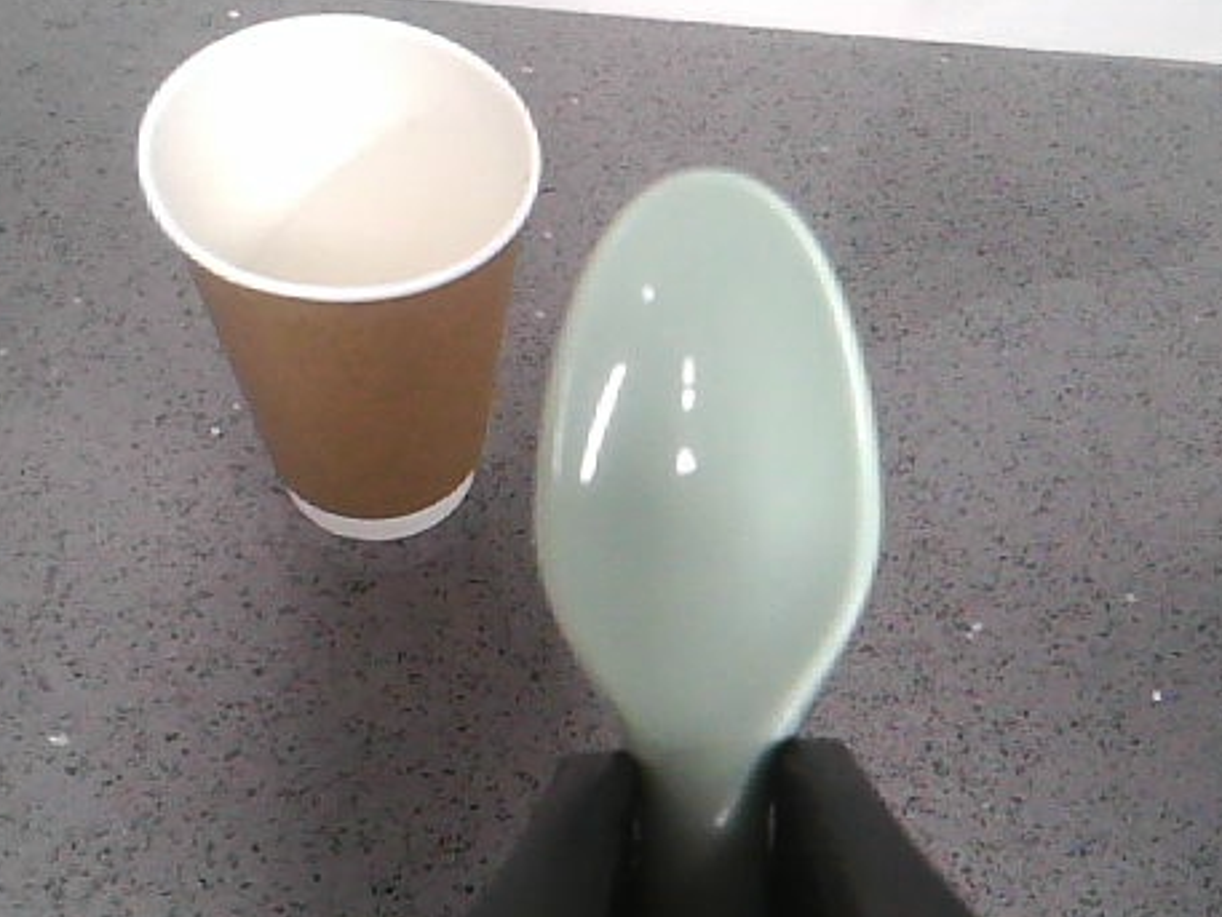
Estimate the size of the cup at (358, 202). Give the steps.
True size ≈ 12.6 cm
Edge pixels: (271, 23), (480, 453)
Apparent size = sqrt((480 - 271)^2 + (453 - 23)^2) = 478 px
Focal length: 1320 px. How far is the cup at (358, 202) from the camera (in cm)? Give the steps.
Distance from the camera = focal length * true size / apparent size = 1320 * 12.6 / 478 = 34.8 cm
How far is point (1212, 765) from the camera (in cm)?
39.7
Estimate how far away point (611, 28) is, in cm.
53.4
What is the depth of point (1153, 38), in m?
0.56
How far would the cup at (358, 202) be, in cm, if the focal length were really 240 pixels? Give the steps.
Distance from the camera = focal length * true size / apparent size = 240 * 12.6 / 478 = 6.3 cm
